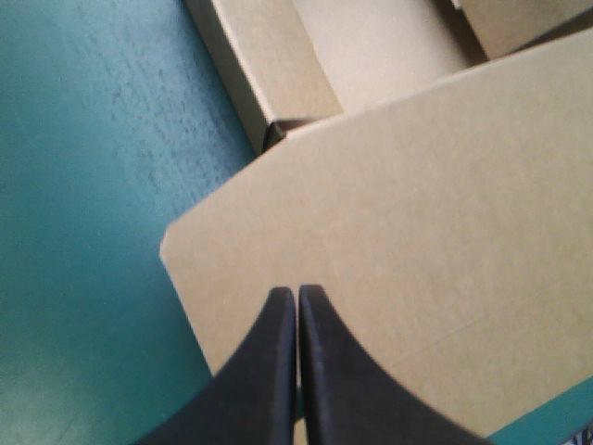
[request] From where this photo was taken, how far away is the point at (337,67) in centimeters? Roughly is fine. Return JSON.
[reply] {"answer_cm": 41}
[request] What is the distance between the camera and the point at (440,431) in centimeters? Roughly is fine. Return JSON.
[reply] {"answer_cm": 6}
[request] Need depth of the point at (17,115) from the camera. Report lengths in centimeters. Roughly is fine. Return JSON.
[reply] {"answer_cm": 36}
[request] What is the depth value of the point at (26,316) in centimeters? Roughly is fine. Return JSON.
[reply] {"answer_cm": 33}
